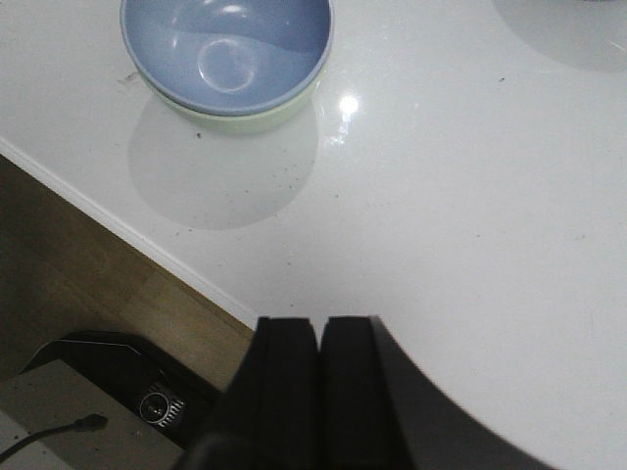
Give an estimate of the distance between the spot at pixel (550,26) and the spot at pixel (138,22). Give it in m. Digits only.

0.330

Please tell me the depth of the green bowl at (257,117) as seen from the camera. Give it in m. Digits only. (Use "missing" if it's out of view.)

0.306

